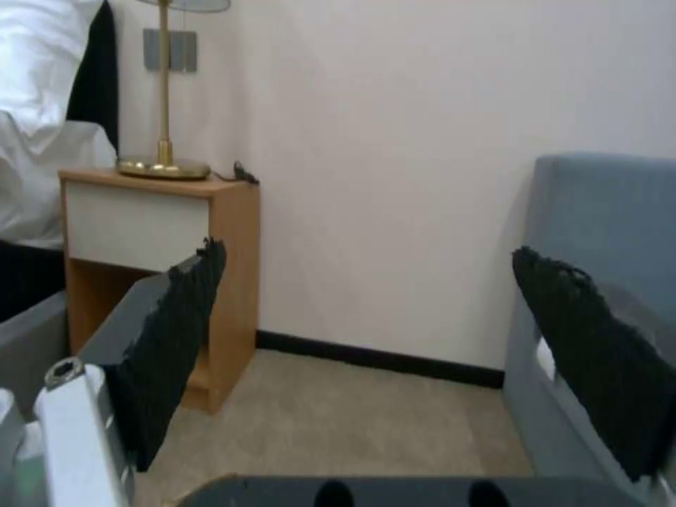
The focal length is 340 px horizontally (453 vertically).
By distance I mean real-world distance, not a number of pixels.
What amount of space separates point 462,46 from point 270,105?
585 millimetres

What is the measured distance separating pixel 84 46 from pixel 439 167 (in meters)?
1.081

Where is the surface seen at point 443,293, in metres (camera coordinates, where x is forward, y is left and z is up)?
(1.089, -0.335, -0.094)

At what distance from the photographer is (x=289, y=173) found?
1093 mm

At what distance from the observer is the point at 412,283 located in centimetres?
109.6

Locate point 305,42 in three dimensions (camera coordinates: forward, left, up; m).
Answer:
(1.030, 0.098, 0.484)

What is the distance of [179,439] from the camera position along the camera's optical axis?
2.592ft

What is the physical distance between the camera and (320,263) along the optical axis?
1.124m

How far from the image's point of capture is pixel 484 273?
106.2cm

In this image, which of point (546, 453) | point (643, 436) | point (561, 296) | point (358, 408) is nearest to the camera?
point (643, 436)

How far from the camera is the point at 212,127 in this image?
1.100m

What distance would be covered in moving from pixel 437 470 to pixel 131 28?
131.8 cm

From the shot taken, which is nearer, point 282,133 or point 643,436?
point 643,436

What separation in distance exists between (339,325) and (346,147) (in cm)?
43.9

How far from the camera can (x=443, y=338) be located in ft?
3.651

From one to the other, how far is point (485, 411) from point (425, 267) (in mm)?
363

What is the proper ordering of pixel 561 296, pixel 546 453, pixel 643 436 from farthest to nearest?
1. pixel 546 453
2. pixel 561 296
3. pixel 643 436

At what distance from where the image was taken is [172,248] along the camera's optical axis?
0.810m

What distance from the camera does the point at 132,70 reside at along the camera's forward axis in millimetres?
1096

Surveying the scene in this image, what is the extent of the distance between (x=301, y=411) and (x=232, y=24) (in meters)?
0.894

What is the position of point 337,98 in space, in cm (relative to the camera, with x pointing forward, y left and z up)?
(104.2, 0.2, 36.0)

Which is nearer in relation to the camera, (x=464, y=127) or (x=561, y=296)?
(x=561, y=296)

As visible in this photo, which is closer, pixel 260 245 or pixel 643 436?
pixel 643 436
